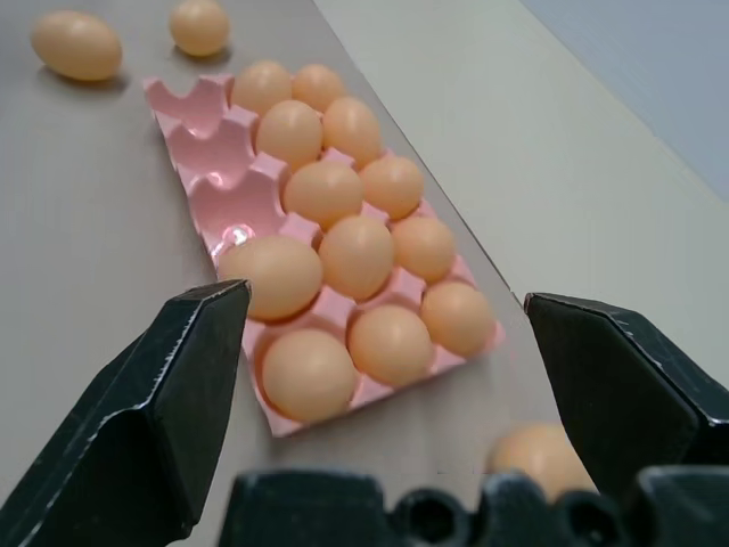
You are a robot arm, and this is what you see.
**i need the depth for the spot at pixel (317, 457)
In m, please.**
0.202 meters

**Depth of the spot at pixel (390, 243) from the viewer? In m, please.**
0.234 meters

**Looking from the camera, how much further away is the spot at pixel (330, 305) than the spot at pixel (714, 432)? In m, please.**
0.158 meters

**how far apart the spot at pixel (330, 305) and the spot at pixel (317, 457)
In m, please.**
0.069 meters

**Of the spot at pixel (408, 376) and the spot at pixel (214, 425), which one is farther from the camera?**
The spot at pixel (408, 376)

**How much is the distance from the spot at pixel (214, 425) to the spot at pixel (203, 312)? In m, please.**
0.020 meters

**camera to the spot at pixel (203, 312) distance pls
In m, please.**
0.073 meters

